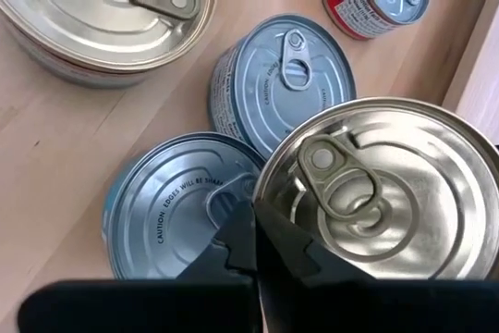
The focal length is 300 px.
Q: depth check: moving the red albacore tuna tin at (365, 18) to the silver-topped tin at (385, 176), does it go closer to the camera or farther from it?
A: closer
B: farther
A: A
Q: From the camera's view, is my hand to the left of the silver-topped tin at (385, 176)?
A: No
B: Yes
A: B
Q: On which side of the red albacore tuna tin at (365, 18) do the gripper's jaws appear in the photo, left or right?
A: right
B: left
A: B
